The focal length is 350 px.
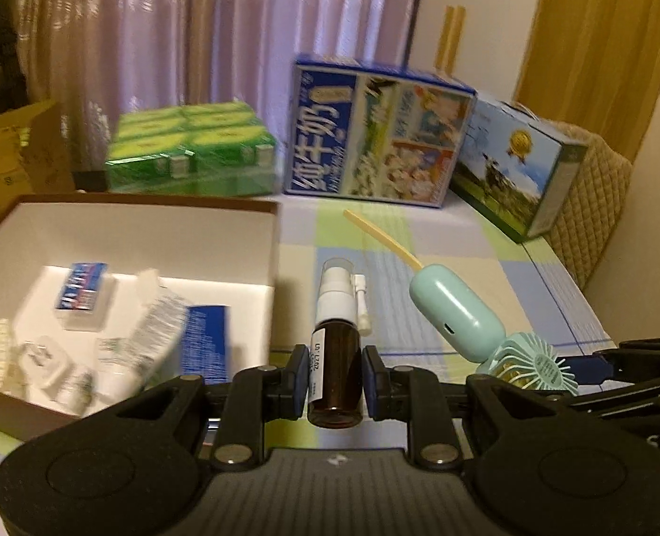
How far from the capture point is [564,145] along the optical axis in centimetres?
43.8

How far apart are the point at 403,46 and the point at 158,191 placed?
1221mm

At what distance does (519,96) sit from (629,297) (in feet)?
2.185

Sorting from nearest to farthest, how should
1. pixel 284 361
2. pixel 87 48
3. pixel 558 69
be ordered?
pixel 284 361 → pixel 558 69 → pixel 87 48

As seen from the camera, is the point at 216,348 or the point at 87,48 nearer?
the point at 216,348

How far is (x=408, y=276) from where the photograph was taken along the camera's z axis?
47.0 cm

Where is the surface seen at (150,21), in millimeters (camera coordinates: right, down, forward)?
(-749, -1018, 1054)

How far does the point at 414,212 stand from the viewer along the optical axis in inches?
23.50

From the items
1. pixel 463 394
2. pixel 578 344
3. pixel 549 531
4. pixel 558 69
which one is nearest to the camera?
pixel 549 531

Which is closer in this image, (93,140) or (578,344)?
(578,344)

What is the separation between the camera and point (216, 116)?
58.0cm

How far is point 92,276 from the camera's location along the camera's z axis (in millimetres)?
344

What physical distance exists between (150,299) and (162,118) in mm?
403

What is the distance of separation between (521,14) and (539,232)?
0.485 meters

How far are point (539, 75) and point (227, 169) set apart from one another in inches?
26.13

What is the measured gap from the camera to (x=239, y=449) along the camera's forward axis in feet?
0.202

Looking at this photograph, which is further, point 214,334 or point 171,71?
point 171,71

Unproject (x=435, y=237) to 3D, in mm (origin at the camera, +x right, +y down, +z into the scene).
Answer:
(169, -50, 549)

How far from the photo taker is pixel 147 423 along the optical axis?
65 millimetres

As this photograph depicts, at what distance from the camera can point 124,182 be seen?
440 mm

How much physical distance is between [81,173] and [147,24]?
0.780 metres

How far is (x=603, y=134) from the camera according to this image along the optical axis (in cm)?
66.4

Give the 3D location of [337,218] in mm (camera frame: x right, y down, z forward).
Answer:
(12, -78, 551)
